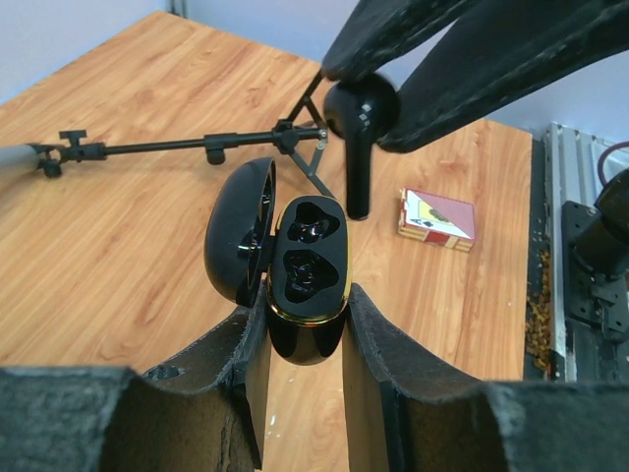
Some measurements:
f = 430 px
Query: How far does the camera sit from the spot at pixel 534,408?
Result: about 1.3 in
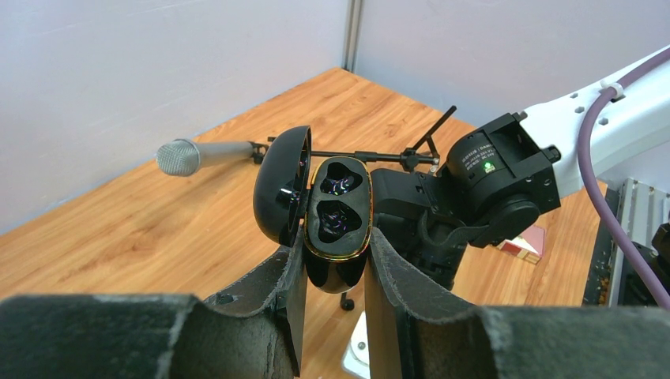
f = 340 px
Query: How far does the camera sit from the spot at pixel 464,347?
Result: about 1.7 in
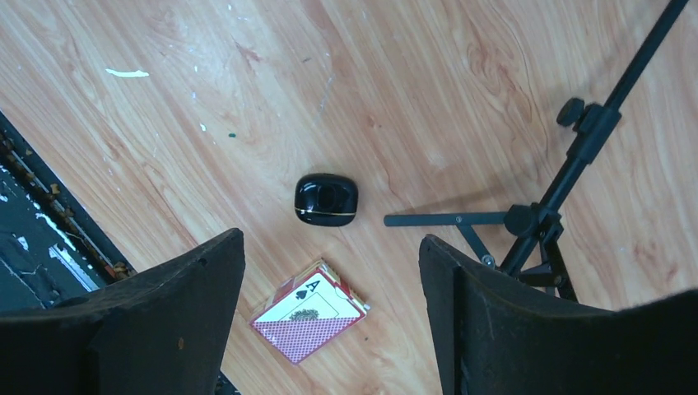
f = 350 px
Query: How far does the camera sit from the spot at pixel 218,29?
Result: about 10.9 in
